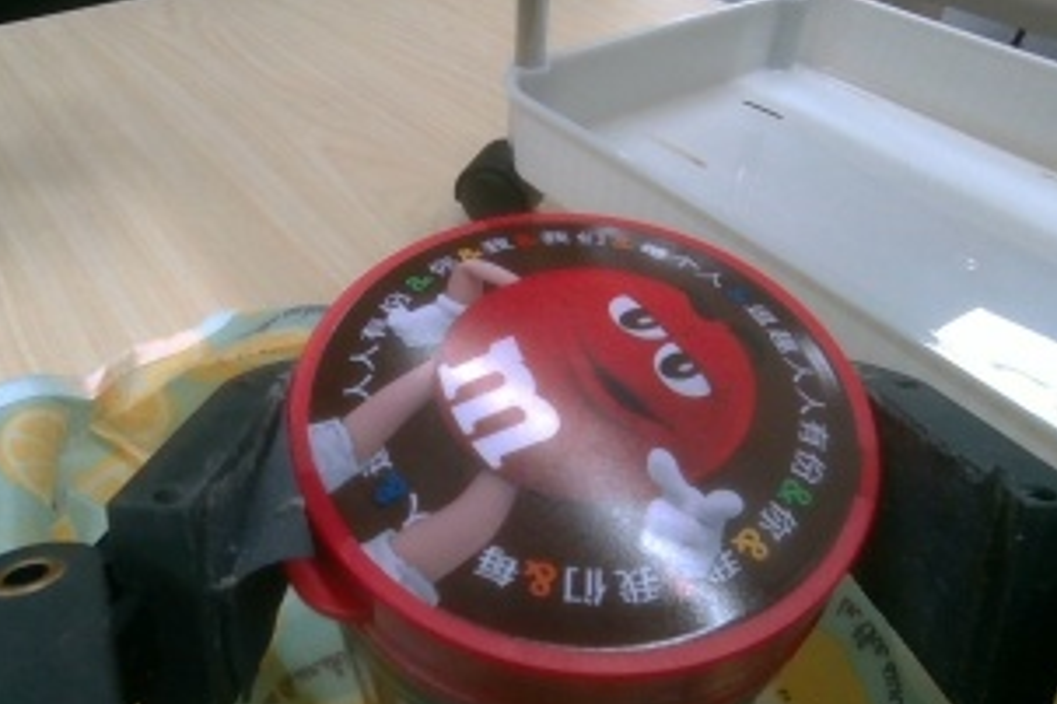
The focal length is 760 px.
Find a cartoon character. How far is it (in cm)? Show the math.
Pixel: (586, 380)
Endpoints: (312, 443), (751, 403)
Size in pixels = sqrt((751 - 312)**2 + (443 - 403)**2) = 441 px
Physical size ~ 4.6 cm
Depth = focal length * physical size / size in pixels = 760 * 4.6 / 441 = 7.9 cm
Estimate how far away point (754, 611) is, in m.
0.066
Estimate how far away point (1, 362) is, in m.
0.282
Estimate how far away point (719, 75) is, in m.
0.373
